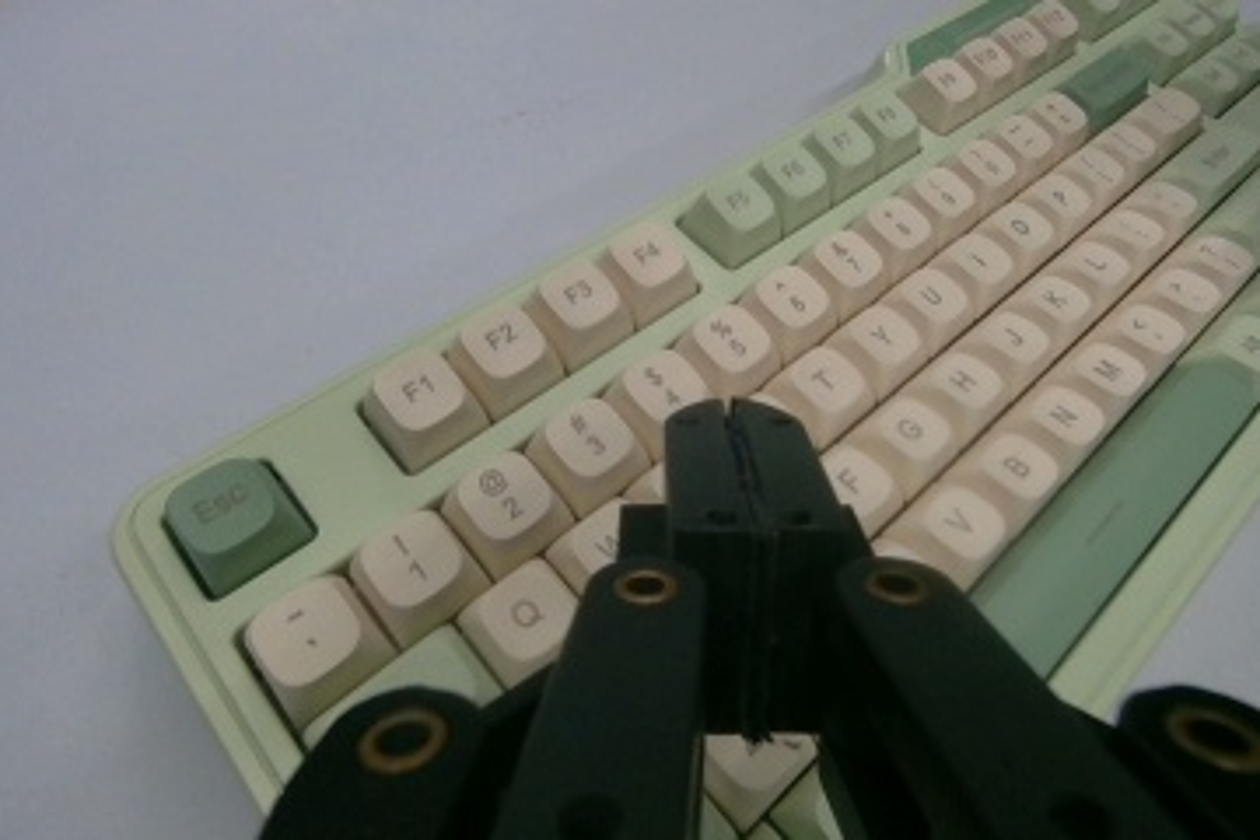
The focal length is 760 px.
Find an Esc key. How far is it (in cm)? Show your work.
Location: (232, 519)
Opposite edges: (204, 473), (266, 570)
Size in pixels = √((266 − 204)² + (570 − 473)²) = 115 px
Physical size ≈ 1.9 cm
Depth = focal length × physical size ÷ size in pixels = 760 × 1.9 ÷ 115 = 12.6 cm
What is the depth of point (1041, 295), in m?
0.177
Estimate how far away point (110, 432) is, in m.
0.177
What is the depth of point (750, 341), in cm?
15.8
